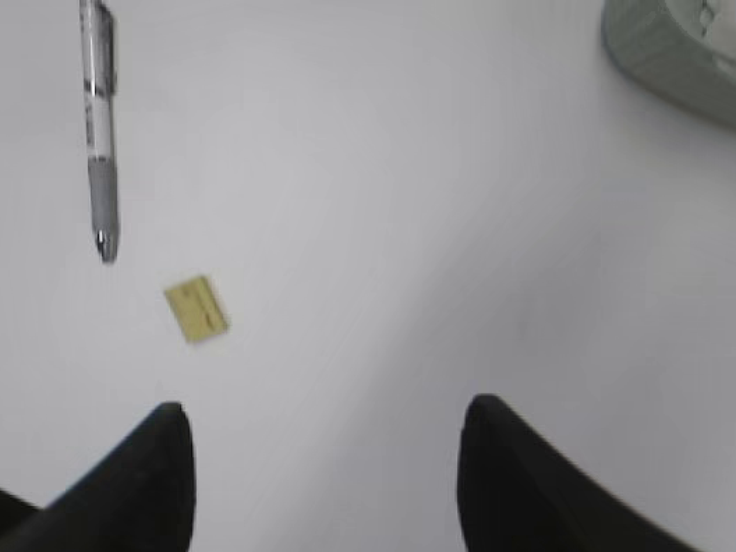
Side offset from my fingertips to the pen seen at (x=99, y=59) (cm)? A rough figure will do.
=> Left 11 centimetres
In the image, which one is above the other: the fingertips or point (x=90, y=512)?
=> The fingertips
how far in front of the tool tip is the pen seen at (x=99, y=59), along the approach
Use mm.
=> Approximately 262 millimetres
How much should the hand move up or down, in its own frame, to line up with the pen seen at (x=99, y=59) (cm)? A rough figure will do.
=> Up 5 centimetres
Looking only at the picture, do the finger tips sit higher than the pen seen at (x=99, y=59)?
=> No
